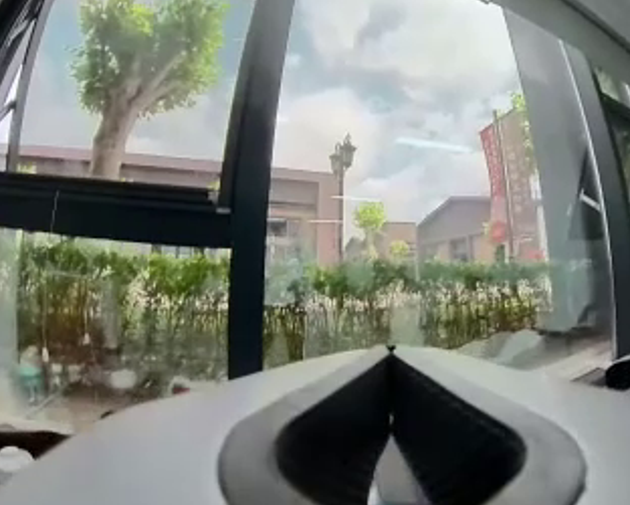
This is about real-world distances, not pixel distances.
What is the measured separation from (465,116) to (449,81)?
0.447ft

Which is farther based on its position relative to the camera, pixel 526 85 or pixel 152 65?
pixel 526 85

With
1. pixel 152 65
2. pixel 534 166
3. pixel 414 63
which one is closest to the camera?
pixel 152 65

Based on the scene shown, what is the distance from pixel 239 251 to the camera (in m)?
0.672

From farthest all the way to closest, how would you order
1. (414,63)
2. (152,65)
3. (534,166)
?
(534,166) → (414,63) → (152,65)

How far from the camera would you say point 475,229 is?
871mm

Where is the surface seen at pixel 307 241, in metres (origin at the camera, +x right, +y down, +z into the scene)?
(-0.018, -0.027, 0.764)

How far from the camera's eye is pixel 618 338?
0.997 meters

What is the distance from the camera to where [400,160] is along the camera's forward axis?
32.19 inches

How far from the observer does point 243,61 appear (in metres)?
0.699

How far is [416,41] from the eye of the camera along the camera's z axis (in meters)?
0.835

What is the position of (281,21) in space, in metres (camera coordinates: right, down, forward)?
(-0.123, -0.643, 0.720)

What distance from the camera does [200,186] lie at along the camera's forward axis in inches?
27.54

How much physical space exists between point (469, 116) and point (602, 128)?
896 millimetres

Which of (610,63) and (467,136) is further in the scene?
(610,63)

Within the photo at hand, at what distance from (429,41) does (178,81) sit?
82.8 centimetres

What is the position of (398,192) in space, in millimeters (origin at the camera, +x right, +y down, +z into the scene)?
(232, -164, 815)

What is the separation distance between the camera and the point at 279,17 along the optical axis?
2.357 feet

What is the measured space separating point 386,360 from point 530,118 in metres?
1.312

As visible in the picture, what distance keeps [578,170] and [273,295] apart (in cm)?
137.4

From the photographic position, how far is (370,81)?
0.799 metres

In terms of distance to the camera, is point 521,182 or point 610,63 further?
point 610,63

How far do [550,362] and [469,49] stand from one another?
126.9 centimetres
